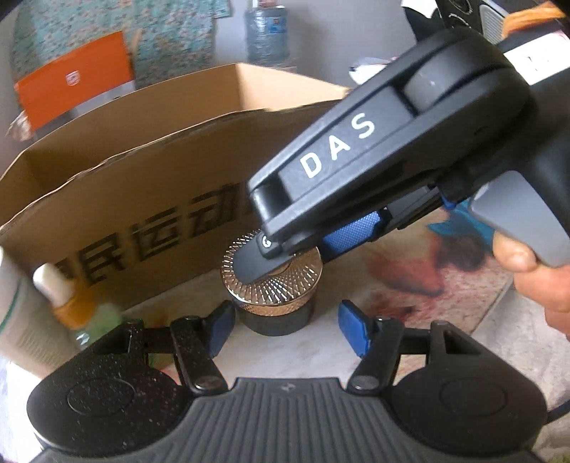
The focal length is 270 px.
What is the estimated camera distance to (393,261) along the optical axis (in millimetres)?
208

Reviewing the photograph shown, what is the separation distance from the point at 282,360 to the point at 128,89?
1052 millimetres

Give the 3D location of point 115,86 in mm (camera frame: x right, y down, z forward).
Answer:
(-627, -575, 697)

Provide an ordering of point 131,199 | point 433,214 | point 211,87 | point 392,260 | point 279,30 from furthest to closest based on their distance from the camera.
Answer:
point 279,30
point 211,87
point 433,214
point 392,260
point 131,199

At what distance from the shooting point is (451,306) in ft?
0.574

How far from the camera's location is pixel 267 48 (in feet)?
4.120

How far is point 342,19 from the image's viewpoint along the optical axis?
1.447m

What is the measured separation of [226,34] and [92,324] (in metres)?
1.797

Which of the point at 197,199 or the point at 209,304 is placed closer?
the point at 197,199

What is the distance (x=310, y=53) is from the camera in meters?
1.583

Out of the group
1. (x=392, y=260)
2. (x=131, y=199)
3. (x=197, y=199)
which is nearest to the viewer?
(x=131, y=199)

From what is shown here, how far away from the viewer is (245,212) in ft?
0.601

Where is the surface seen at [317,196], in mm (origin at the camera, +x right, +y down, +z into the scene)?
(7, -11, 63)

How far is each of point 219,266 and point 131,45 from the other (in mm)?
1015

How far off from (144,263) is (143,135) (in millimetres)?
219

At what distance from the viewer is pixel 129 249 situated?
0.483 ft

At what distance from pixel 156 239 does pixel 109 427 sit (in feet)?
0.437

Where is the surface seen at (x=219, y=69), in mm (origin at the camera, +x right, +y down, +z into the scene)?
(-88, -227, 286)

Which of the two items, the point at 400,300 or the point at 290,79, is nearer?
the point at 400,300

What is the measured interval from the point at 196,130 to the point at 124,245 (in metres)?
0.083

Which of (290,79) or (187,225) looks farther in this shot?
(290,79)

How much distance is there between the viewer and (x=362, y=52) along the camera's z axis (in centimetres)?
171.7

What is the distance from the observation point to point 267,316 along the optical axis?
0.144 meters
